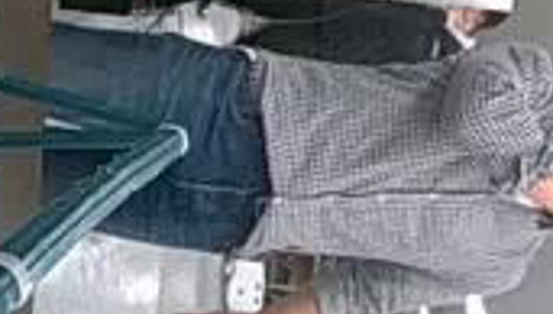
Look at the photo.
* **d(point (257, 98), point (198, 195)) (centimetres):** 18
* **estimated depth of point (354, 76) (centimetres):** 114
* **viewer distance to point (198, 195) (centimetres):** 112
